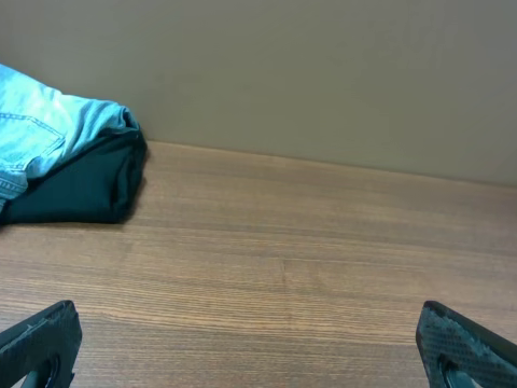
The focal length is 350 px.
### I need to center on the dark cloth seen at (84,193). Shift left or right?
left

### Looking down the gripper's axis, how far ahead of the tips is the dark cloth seen at (84,193), in centimeters? Number only.
27.3

